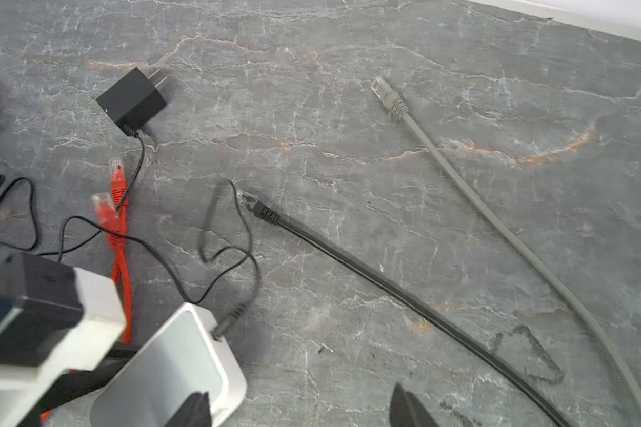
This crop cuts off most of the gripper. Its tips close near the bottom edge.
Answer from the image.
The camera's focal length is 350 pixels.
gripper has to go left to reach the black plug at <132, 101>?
Yes.
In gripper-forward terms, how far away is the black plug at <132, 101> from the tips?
0.267m forward.
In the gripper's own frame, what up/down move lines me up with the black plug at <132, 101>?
0.032m up.
